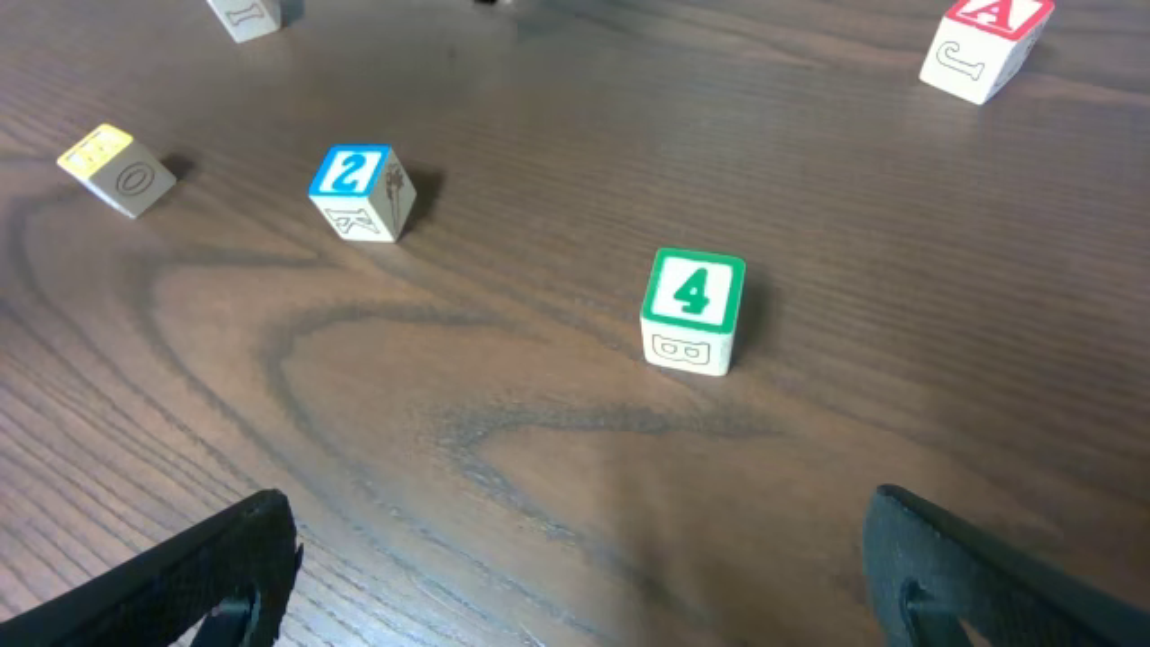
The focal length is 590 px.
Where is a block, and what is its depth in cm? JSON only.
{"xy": [689, 317], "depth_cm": 18.4}
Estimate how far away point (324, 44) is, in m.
0.35
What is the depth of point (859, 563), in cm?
16.8
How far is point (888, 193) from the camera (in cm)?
23.1
